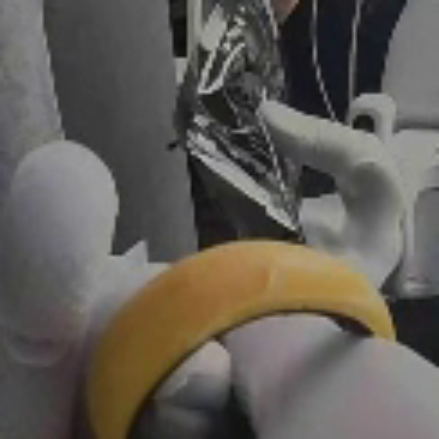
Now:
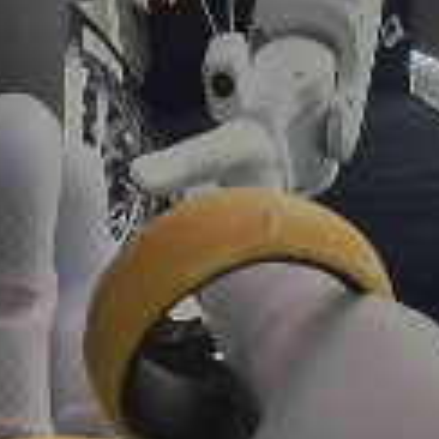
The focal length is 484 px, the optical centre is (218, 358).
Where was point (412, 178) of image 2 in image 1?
out of view
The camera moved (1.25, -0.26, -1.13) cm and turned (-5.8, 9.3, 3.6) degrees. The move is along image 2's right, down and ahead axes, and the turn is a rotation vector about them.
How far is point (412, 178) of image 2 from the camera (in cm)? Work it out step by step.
Match in image 1: out of view, so can't triangulate
Estimated depth ≈ 195.3 cm
